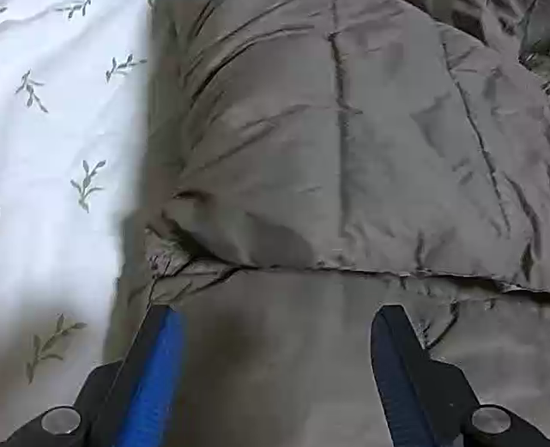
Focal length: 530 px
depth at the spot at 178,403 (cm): 14.0
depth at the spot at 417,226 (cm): 18.5
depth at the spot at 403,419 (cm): 9.2
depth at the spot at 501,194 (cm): 21.5
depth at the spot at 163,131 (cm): 23.2
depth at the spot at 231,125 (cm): 18.4
